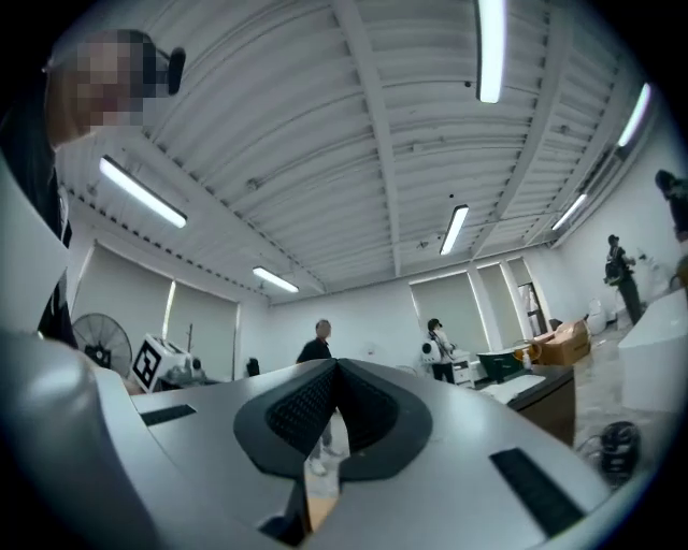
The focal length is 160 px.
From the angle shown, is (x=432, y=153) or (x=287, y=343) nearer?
(x=432, y=153)

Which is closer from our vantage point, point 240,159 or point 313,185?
point 240,159

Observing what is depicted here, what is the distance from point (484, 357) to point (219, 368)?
16.909 ft

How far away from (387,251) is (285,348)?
3385mm

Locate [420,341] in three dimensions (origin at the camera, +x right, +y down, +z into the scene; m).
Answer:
(1.635, 1.280, 3.023)

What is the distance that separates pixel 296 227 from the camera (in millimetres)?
2119

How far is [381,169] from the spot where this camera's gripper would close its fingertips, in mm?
1809

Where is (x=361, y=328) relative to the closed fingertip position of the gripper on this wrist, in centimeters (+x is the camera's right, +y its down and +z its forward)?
(45.3, 104.3, 339.7)

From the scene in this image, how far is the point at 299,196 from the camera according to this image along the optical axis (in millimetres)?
1648

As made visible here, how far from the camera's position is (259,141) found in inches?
40.86

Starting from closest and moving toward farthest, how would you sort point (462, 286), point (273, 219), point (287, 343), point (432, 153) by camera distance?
1. point (432, 153)
2. point (273, 219)
3. point (462, 286)
4. point (287, 343)

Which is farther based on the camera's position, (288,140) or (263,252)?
(263,252)

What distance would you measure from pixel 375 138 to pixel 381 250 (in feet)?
6.328

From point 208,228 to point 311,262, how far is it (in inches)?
71.10

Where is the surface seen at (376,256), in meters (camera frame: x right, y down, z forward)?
(0.670, -0.442, 3.025)

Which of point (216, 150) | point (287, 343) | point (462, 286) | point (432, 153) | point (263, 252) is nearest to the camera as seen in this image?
point (216, 150)

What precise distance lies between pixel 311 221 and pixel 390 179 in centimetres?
112.6

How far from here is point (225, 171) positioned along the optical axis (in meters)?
1.204

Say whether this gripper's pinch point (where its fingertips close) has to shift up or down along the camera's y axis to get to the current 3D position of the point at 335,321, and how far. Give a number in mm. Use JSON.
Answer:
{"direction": "down", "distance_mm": 954}

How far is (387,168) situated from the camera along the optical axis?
127.6cm

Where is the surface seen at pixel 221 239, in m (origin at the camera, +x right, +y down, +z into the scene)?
(-1.801, -0.607, 2.067)

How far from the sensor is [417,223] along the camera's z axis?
2251 millimetres

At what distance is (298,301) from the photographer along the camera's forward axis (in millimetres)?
4263

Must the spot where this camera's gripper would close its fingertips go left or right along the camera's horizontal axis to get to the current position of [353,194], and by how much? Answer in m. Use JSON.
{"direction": "right", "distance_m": 0.137}

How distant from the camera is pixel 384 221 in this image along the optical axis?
7.132 feet

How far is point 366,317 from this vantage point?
3570mm

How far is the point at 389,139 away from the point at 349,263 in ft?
7.708
